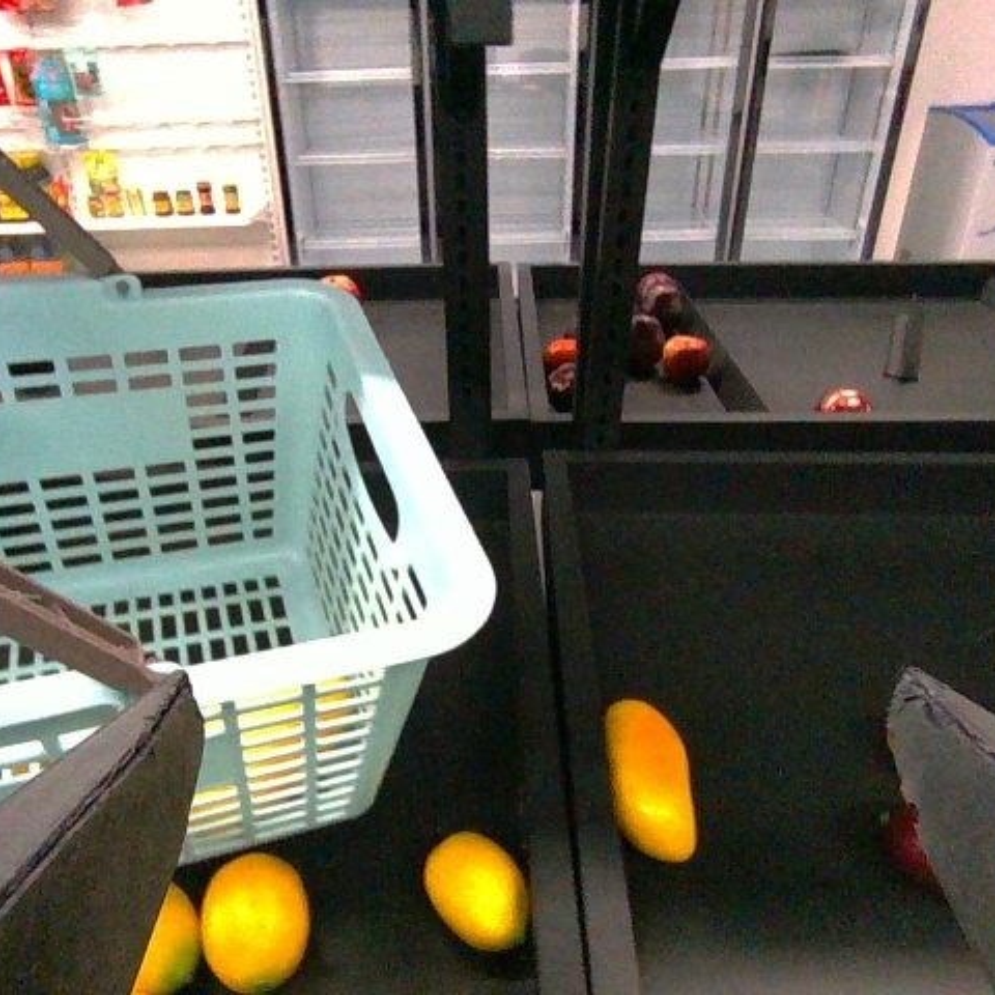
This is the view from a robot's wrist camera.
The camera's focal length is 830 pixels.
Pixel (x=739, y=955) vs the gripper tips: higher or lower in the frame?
lower
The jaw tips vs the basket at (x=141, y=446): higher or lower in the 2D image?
lower
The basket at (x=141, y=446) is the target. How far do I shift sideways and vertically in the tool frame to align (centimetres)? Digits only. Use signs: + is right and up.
(-19.7, -14.3)
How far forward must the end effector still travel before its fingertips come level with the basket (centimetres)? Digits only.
36.3
